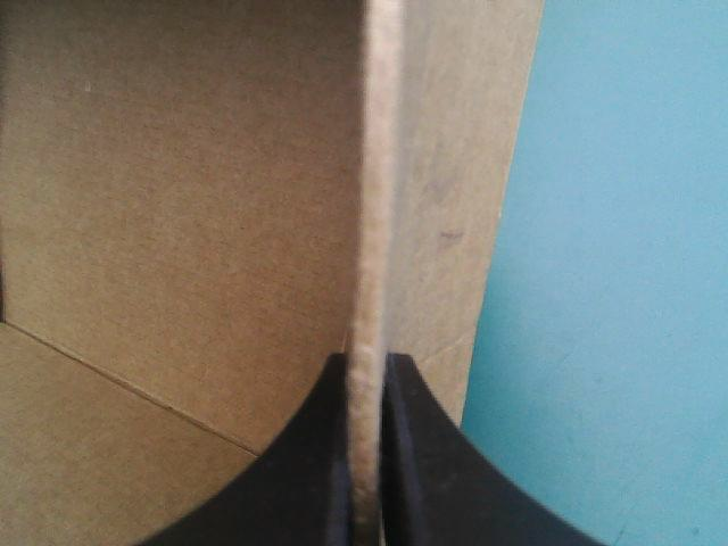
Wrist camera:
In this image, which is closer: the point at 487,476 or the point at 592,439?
The point at 487,476.
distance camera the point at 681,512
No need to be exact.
About 30 centimeters.
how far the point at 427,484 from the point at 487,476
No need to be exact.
About 1 centimeter.
